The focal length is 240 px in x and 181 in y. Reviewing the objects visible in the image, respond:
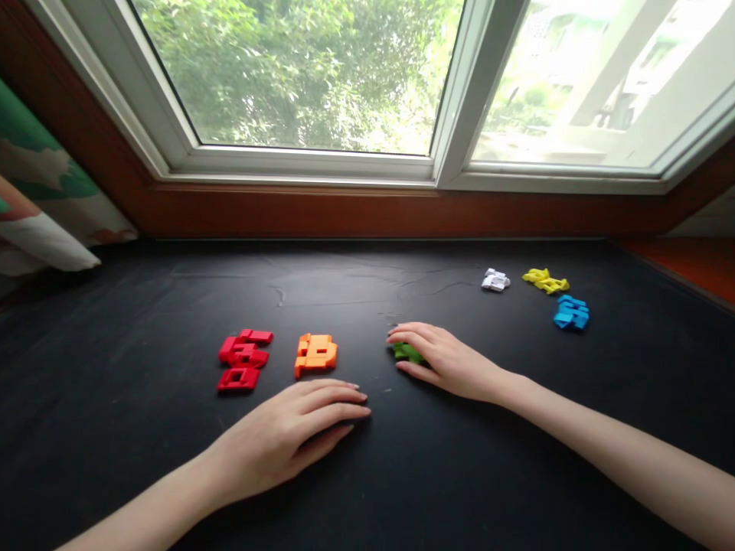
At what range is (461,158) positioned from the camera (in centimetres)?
43.2

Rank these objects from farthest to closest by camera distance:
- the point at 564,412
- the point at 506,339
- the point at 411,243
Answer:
the point at 411,243 > the point at 506,339 > the point at 564,412

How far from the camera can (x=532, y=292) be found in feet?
1.423

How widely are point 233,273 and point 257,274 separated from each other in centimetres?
4.4

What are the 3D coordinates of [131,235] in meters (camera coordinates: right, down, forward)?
(-0.450, -0.102, 0.492)

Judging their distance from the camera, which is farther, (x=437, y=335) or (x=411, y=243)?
(x=411, y=243)

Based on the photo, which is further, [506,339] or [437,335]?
[506,339]

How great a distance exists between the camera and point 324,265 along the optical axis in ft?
1.562

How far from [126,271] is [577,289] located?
0.836 metres

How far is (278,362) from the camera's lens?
0.312 metres

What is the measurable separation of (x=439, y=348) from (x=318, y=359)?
0.148 metres

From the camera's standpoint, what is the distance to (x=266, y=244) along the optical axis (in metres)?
0.535

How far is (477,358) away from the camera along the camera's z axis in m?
0.271

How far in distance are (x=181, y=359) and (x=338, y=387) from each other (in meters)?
0.208

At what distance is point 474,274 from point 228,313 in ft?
1.456

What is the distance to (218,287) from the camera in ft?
1.372

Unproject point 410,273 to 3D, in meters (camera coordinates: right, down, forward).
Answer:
(0.086, -0.005, 0.467)

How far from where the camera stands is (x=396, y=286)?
1.408 feet

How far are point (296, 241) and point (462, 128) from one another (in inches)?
16.72

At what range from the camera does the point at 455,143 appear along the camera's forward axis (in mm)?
410

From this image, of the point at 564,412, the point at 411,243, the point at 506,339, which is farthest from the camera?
the point at 411,243

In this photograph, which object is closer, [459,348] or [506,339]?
[459,348]

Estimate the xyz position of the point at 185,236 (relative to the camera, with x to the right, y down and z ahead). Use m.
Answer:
(-0.381, -0.111, 0.535)
